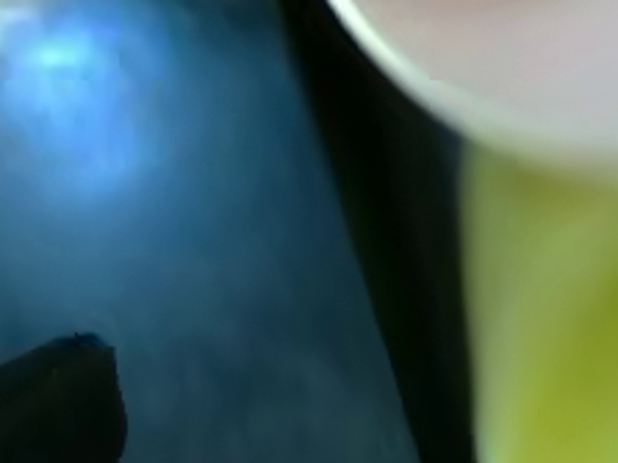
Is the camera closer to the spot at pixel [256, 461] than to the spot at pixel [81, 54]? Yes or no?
no
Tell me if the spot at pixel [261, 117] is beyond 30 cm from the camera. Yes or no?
no
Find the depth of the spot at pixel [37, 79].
approx. 18.3 cm
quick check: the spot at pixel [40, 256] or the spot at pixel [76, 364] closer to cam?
the spot at pixel [76, 364]
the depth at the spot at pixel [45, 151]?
approx. 19.0 cm
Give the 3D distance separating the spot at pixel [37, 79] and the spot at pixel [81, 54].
approx. 1.0 cm
